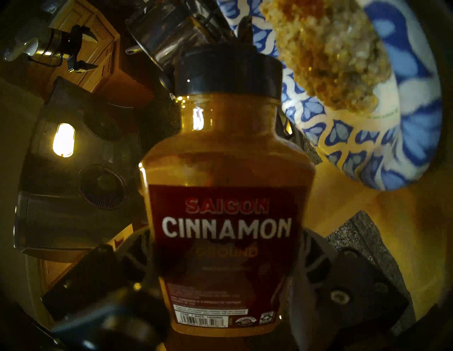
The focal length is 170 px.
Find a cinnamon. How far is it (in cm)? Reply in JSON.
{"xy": [225, 195], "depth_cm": 6.8}
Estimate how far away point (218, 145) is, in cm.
6.8
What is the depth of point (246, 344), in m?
0.453
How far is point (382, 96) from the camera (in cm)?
8.8
